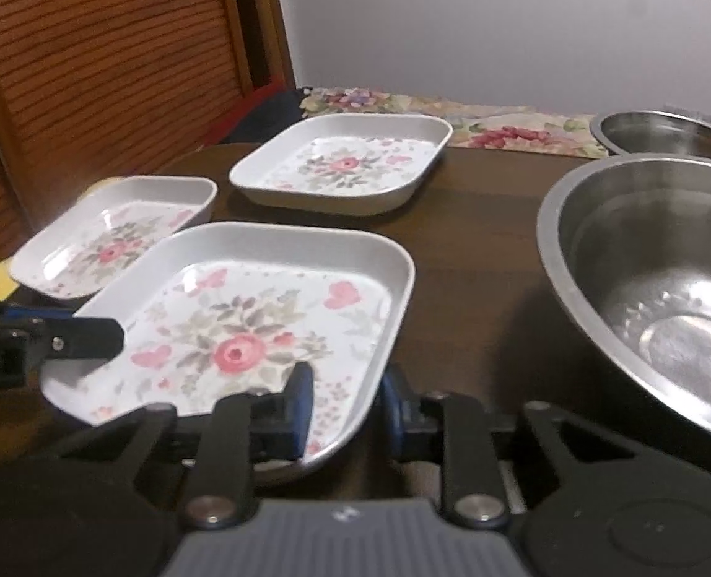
Q: What's the camera depth reading for the slatted wooden door at (67,34)?
A: 637 mm
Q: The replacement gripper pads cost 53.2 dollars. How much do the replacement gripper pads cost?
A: The replacement gripper pads cost 53.2 dollars.
Q: Tell me how far it is between the surface at (470,415) and the slatted wooden door at (67,34).
A: 929 mm
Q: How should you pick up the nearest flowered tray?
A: Grip its raised rim gently and keep it level.
Q: Find the real distance, not the image one, between the surface at (311,262) and the surface at (616,172).
A: 150 mm
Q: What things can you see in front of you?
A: Floral trays, metal bowls, a wooden table, slatted wood, flowered fabric.
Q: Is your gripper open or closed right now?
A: My gripper is open.
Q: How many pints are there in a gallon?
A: There are eight pints in a gallon.
